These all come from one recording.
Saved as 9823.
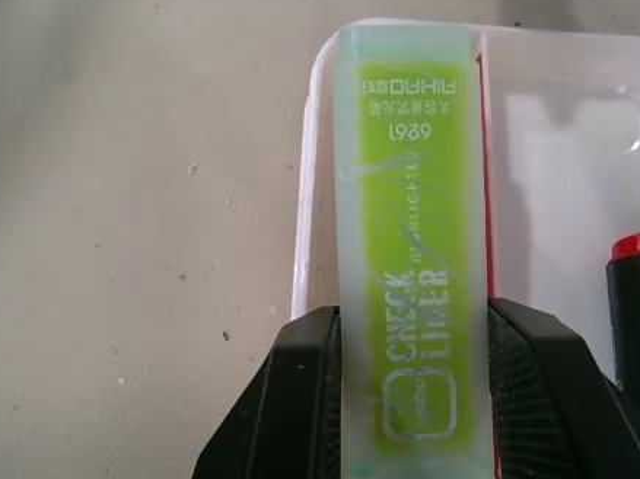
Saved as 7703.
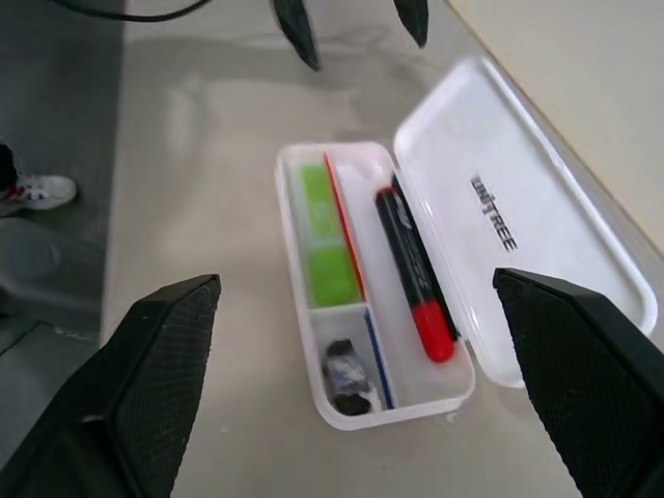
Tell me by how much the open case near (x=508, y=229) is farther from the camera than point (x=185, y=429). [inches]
6.1 in.
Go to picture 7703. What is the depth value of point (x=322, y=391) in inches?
8.8 in.
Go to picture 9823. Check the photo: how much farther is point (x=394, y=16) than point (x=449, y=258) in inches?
2.7 in.
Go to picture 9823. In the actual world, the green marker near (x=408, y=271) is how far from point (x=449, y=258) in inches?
0.3 in.
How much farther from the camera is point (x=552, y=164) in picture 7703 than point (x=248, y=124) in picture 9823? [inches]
2.1 in.
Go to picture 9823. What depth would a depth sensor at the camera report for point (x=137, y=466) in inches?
4.9 in.
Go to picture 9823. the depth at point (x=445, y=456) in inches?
3.4 in.
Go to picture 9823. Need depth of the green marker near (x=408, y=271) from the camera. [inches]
3.6 in.
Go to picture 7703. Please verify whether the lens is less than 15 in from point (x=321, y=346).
Yes.
